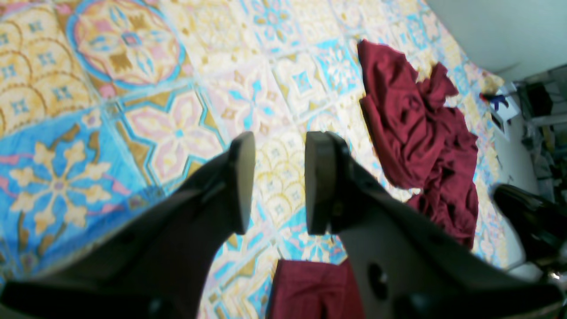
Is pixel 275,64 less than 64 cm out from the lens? yes
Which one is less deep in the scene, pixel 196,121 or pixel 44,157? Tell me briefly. Looks like pixel 44,157.
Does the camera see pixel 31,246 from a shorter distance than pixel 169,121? yes
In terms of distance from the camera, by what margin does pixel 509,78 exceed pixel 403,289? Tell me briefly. Around 82 cm deeper.
